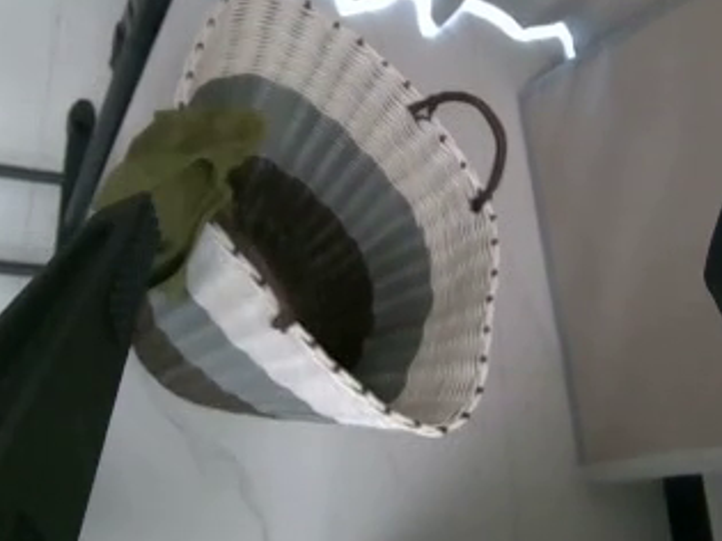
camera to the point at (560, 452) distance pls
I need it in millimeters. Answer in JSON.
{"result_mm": 1372}

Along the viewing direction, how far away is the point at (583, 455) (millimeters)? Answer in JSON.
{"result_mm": 1376}

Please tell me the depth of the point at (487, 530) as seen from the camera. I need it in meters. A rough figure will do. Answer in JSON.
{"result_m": 1.27}

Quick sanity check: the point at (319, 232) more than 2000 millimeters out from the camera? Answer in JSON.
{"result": false}

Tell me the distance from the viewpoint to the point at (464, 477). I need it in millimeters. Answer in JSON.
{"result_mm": 1271}

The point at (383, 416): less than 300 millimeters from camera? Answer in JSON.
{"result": false}

